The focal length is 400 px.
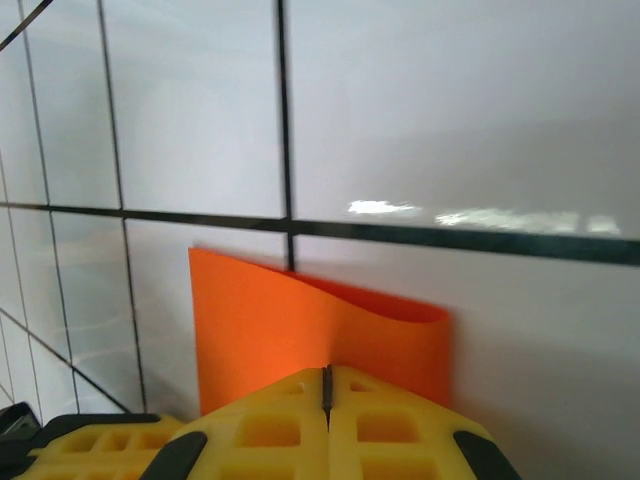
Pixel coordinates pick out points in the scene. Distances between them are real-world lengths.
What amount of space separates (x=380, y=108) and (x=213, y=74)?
0.192ft

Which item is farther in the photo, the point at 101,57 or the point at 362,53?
the point at 101,57

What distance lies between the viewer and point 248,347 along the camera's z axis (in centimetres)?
12.1

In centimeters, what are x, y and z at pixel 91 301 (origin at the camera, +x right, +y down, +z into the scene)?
(-12.1, 3.0, 20.7)

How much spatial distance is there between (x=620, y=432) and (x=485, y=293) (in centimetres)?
2.9

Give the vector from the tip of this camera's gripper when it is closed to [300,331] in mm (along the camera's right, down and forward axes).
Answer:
(-7, -11, 11)

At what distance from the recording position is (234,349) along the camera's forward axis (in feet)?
0.415

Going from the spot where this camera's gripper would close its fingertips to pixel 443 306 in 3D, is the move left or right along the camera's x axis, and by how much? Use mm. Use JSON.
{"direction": "right", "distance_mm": 22}

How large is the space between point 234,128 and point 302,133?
26 millimetres

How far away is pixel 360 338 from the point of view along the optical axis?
3.56 inches

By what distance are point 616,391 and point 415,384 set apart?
0.113ft

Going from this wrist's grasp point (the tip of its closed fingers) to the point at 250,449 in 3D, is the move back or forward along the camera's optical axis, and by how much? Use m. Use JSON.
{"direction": "back", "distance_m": 0.034}

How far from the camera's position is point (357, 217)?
8.8 cm

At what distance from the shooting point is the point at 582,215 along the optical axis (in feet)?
0.199

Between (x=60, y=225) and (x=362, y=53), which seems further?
(x=60, y=225)

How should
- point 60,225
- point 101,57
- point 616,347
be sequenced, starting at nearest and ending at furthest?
point 616,347
point 101,57
point 60,225

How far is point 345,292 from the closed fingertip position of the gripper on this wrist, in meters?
0.023

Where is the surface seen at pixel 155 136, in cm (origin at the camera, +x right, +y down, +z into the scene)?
(-5.8, -3.8, 14.0)

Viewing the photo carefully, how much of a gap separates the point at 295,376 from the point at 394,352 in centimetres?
2.2

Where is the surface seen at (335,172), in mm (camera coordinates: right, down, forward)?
(4, -16, 90)

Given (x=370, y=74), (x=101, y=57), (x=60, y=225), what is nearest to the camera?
(x=370, y=74)

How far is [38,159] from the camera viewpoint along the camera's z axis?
23.2 cm

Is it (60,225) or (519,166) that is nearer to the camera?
(519,166)

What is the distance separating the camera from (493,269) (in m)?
0.071

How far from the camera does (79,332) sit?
228 millimetres

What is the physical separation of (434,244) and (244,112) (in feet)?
0.209

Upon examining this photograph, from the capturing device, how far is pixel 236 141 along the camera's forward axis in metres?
0.112
